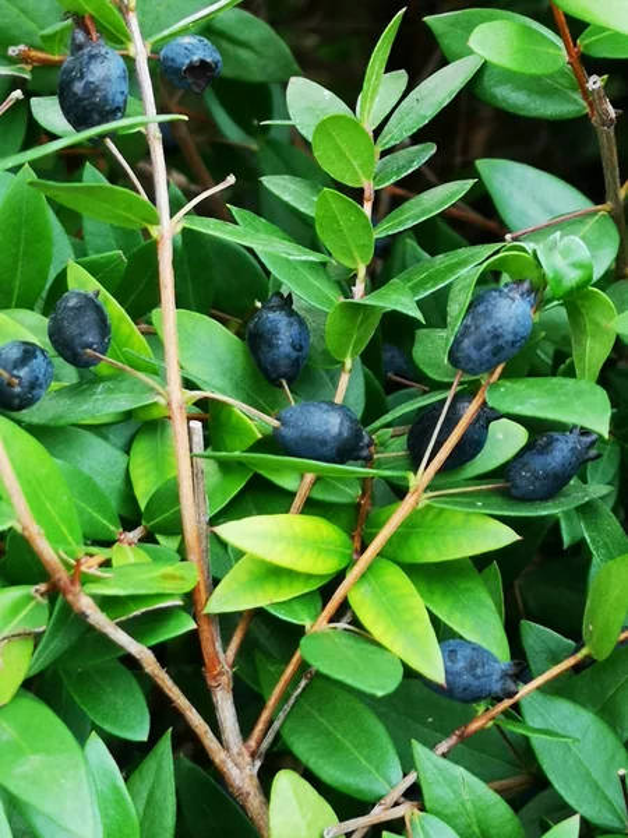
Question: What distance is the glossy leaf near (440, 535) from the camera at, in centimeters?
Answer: It's 20.7 cm away.

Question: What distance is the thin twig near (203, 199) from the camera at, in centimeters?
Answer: It's 23.3 cm away.

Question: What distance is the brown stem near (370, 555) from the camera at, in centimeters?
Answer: It's 20.7 cm away.

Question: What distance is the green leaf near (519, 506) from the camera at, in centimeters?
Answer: It's 20.8 cm away.

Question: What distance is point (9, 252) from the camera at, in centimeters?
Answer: It's 22.9 cm away.

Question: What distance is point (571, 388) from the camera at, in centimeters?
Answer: It's 20.2 cm away.

